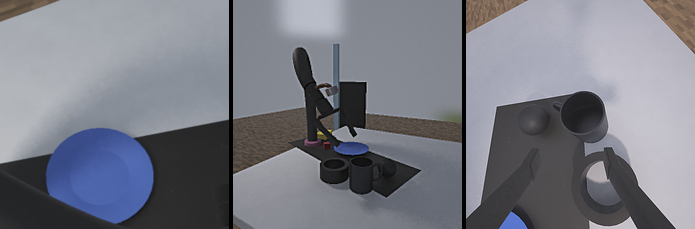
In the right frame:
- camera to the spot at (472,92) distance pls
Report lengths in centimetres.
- 43.7 cm.
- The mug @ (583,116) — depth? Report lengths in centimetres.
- 31.6 cm.
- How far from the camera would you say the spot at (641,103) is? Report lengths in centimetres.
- 30.1 cm.
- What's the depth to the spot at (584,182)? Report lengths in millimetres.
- 266 mm.
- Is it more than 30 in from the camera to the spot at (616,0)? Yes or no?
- No.
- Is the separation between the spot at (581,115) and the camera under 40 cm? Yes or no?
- Yes.
